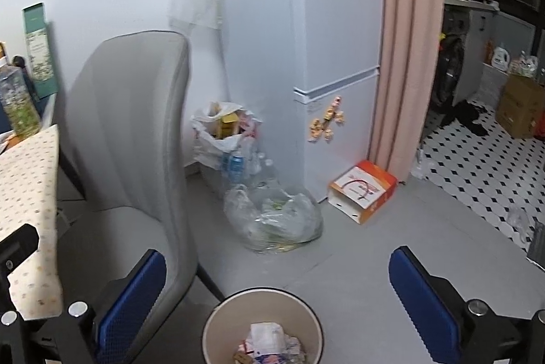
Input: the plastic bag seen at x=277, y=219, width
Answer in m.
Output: 0.363 m
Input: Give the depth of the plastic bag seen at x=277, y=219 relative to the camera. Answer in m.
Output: 1.023 m
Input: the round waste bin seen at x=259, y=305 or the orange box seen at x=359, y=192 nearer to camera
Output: The round waste bin
